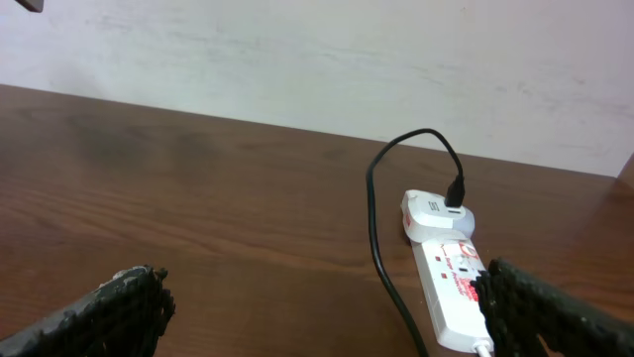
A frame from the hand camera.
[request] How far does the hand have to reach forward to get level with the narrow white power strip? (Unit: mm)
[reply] approx. 219 millimeters
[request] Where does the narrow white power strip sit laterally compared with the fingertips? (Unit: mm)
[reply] 132 millimeters right
